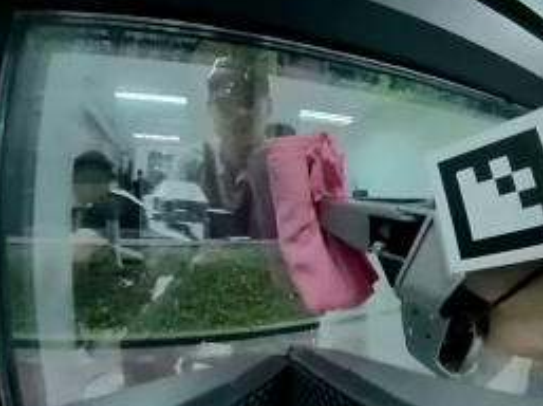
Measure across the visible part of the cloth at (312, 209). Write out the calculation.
Actual span ≈ 15.0 cm
Opposite edges: (292, 136), (340, 307)
Apparent span = √((340 − 292)² + (307 − 136)²) = 178 px
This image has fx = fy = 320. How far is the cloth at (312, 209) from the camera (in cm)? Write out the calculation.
Depth = focal length × actual span / apparent span = 320 × 15.0 / 178 = 27.0 cm
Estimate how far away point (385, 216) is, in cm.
20.4
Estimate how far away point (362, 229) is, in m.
0.219
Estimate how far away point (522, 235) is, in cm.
12.5
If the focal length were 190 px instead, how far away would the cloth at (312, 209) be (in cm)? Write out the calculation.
Depth = focal length × actual span / apparent span = 190 × 15.0 / 178 = 16.0 cm
